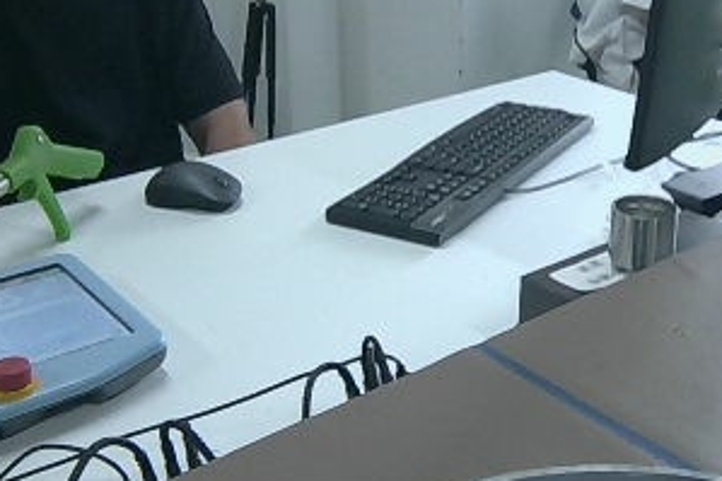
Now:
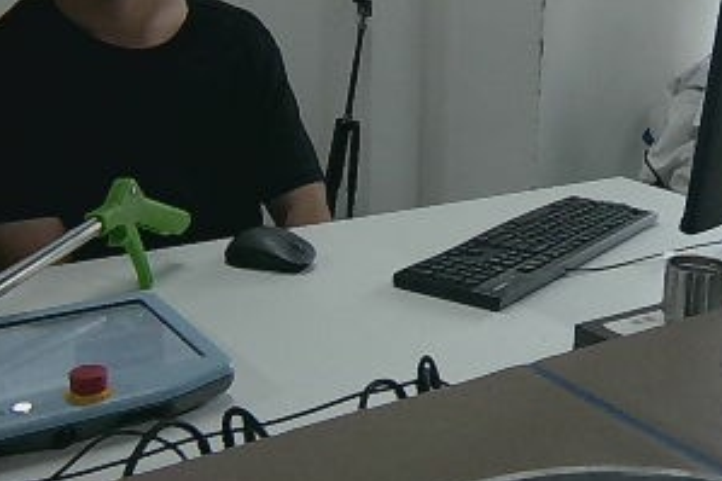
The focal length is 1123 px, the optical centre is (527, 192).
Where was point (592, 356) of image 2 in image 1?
[544, 331]
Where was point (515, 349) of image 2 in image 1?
[460, 298]
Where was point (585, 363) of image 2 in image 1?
[537, 342]
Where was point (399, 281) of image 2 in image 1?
[332, 217]
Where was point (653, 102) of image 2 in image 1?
out of view
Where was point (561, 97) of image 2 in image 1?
out of view
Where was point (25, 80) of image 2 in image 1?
out of view
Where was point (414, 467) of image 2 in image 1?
out of view
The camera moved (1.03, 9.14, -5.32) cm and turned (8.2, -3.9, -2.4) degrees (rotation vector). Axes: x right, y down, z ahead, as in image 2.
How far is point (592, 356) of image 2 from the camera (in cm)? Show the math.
Same point in image 1: (544, 331)
Lens distortion: small
Corrected for the turn = (544, 331) rotated by (-8.2, 3.9, 2.4) degrees = (613, 501)
Disparity in y = 501 - 356 = 145 px
Pixels from centre = 501 - 192 = 309 px
Depth = (focal length * move down - pixels from centre * move ahead) / disparity = (1123 * 9.14 - 309 * (-5.32)) / 145 = (10264.22 - (-1643.88)) / 145 = 11908.1 / 145 = 82.1 cm
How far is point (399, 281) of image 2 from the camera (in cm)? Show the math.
Same point in image 1: (332, 217)
Lens distortion: small
Corrected for the turn = (332, 217) rotated by (-8.2, 3.9, 2.4) degrees = (404, 372)
Disparity in y = 372 - 281 = 91 px
Pixels from centre = 372 - 192 = 180 px
Depth = (focal length * move down - pixels from centre * move ahead) / disparity = (1123 * 9.14 - 180 * (-5.32)) / 91 = (10264.22 - (-957.6)) / 91 = 11221.82 / 91 = 123.3 cm
